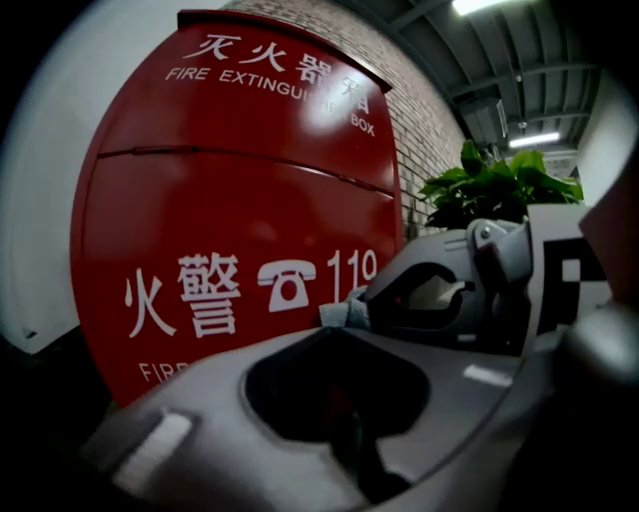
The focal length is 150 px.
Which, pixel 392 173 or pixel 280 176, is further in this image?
pixel 392 173

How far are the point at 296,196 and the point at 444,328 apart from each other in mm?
150

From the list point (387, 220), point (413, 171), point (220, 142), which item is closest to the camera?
point (220, 142)

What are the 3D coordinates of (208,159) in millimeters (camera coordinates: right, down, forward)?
(-81, -66, 79)

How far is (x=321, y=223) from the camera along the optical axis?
5.10 inches

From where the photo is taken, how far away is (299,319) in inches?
4.79

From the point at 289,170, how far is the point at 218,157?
0.054 meters

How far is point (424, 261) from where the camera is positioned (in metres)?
0.101

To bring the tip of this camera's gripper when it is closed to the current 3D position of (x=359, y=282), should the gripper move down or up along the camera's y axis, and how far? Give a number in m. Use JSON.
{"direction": "up", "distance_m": 0.023}

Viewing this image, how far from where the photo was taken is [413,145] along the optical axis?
59.0 centimetres

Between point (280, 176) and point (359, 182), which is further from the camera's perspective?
point (359, 182)

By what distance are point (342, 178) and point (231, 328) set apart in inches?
6.38

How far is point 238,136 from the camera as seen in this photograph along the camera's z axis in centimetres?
8.7

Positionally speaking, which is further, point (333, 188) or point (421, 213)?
point (421, 213)

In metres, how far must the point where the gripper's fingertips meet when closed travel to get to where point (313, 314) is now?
0.026

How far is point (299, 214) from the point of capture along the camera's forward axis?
118 mm

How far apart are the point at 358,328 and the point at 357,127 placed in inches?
8.47

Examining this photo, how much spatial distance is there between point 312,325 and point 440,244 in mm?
124

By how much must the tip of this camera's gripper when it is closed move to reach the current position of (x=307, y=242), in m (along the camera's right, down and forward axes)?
(-0.023, -0.063, 0.013)

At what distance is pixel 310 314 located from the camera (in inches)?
5.00

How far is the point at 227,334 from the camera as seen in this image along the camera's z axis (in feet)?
0.302

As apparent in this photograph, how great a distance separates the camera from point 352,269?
0.150m

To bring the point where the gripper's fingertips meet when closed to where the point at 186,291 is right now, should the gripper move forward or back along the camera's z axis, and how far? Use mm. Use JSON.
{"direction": "back", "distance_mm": 32}

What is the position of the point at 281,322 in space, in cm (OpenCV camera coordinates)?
(-3.6, 5.6, 11.4)

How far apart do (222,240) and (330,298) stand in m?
0.102

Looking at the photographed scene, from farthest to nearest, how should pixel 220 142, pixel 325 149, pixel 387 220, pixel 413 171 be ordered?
pixel 413 171 → pixel 387 220 → pixel 325 149 → pixel 220 142

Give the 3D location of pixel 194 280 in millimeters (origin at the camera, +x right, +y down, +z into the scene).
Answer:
(-87, 18, 81)
